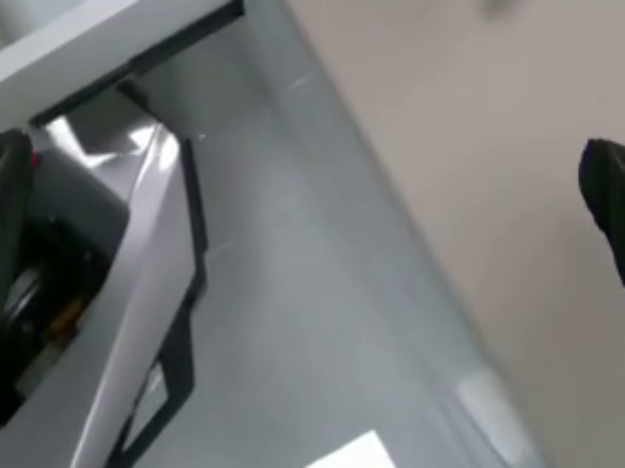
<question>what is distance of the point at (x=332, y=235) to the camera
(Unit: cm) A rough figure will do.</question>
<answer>101</answer>
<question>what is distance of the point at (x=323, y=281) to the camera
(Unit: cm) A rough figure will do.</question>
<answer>102</answer>
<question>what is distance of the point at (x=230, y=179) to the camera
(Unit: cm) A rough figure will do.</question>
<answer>100</answer>
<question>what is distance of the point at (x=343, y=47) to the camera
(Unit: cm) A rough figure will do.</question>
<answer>20</answer>
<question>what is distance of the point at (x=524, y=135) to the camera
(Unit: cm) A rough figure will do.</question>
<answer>21</answer>
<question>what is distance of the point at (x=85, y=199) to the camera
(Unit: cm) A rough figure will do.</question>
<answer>77</answer>
